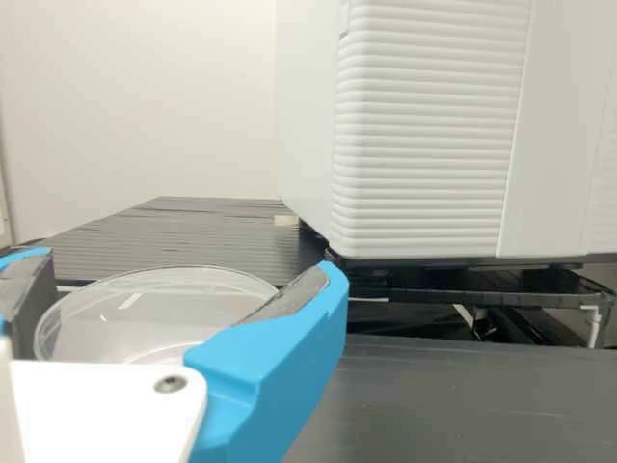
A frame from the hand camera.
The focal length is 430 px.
Q1. Is the spot at pixel (604, 322) farther from the camera than the spot at pixel (70, 245), or is it the other way around? Format: JSON
A1. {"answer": "spot at pixel (70, 245)"}

Q2. What's the distance from my viewpoint to the spot at pixel (532, 162) (inches)? A rough figure will do. Format: JSON
A2. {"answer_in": 13}

Q3. How far would I have to move to get from the spot at pixel (377, 182) to the spot at pixel (70, 245) in a straight line (inches)? A rough figure will do. Format: JSON
A3. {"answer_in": 16}

Q4. Would you say the spot at pixel (477, 172) sits under 7 in away from the camera? Format: JSON
A4. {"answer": false}

Q5. Estimate the true distance between the spot at pixel (388, 182) and the spot at pixel (418, 13). Answer in inches. A rough figure will do. Format: JSON
A5. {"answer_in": 5}

